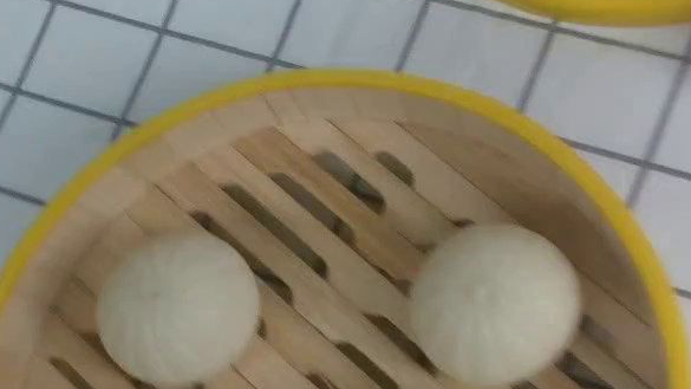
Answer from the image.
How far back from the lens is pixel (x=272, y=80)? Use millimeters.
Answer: 336 millimeters, roughly.
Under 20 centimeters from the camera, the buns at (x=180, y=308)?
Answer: no
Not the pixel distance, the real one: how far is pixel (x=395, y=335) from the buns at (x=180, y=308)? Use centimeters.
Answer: Around 7.3 centimeters, point to point.
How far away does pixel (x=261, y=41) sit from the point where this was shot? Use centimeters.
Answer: 40.8 centimeters.
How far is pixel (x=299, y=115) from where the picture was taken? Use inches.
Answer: Roughly 14.2 inches from the viewpoint.
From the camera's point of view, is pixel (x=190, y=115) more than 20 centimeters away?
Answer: yes
